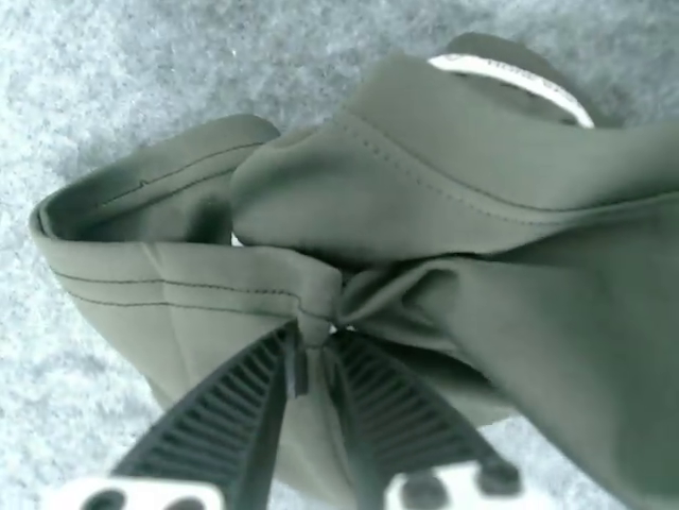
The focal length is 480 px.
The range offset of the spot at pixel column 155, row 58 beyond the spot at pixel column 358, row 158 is 46 mm.
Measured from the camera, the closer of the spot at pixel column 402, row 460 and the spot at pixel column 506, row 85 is the spot at pixel column 402, row 460.
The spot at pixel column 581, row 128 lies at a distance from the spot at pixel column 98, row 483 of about 116 mm.
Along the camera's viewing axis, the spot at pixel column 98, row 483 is 73 mm out.
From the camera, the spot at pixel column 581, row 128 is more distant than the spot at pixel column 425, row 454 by 24 mm.
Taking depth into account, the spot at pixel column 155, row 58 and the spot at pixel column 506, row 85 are 112 mm apart.
